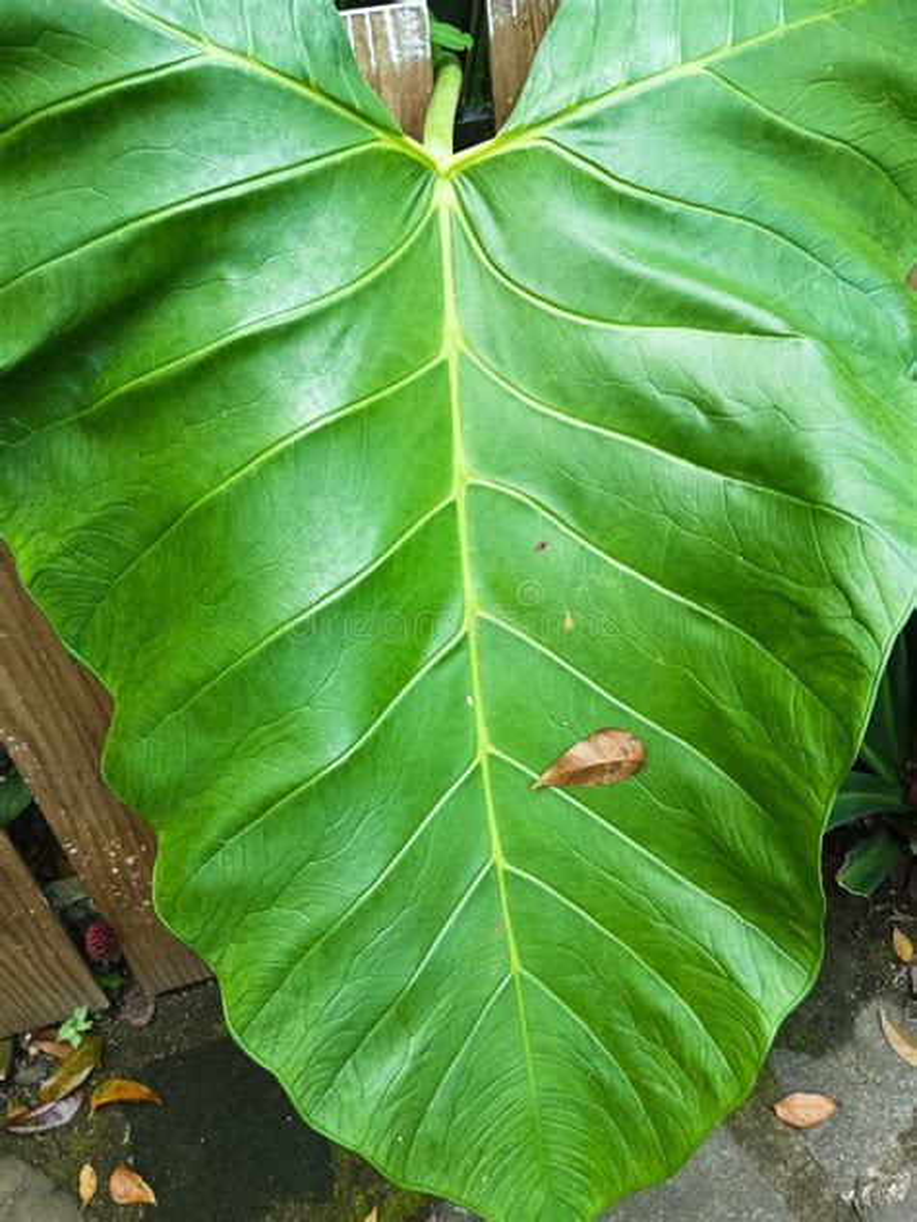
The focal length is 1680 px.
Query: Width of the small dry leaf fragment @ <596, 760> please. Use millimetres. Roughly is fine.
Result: 31 mm
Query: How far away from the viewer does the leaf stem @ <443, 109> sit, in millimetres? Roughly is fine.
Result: 1090 mm
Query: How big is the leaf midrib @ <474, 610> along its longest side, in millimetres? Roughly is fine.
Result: 606 mm
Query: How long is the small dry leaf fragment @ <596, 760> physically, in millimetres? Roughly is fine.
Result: 72 mm
